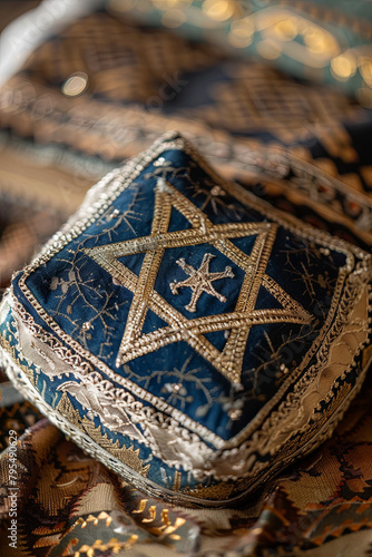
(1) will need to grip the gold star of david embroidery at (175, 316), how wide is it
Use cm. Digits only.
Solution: 9.0
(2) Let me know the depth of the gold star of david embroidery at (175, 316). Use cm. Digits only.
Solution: 27.7
